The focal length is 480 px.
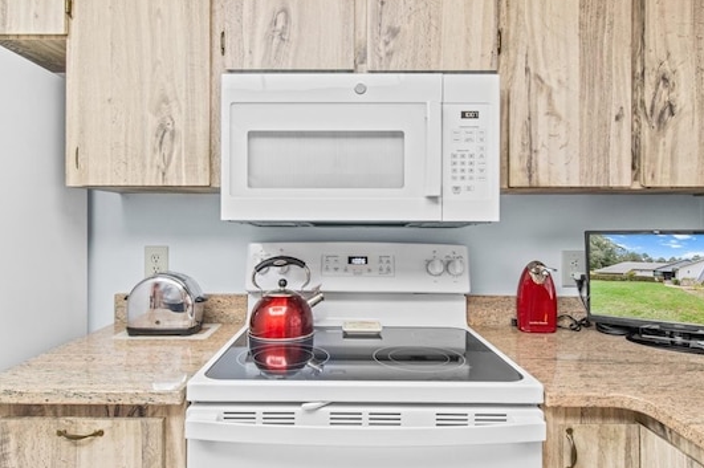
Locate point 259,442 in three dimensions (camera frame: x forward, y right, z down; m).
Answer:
(0.97, -0.19, 0.42)

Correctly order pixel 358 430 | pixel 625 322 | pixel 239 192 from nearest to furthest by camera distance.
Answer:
1. pixel 358 430
2. pixel 239 192
3. pixel 625 322

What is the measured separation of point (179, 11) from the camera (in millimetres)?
1335

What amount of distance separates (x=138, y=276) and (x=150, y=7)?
2.89ft

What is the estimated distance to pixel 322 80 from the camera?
1270mm

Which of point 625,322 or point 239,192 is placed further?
point 625,322

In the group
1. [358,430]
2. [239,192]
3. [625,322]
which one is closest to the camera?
[358,430]

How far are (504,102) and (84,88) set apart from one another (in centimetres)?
118

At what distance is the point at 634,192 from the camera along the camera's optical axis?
1616 millimetres

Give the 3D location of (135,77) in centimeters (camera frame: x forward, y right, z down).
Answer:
(133, -61, -44)

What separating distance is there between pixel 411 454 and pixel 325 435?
18cm

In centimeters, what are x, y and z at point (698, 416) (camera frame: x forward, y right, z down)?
(88, 62, 33)

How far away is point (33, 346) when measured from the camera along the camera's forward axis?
132cm

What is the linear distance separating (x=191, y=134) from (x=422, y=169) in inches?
25.6

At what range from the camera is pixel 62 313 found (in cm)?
149

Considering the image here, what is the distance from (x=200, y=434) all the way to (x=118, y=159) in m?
0.79

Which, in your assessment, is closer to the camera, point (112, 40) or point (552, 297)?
point (112, 40)

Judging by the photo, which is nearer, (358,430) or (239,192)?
(358,430)

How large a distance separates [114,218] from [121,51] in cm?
61

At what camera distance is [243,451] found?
99cm

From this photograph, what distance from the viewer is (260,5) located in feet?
4.37

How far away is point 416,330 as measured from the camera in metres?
1.56

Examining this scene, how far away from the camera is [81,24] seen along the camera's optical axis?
132cm
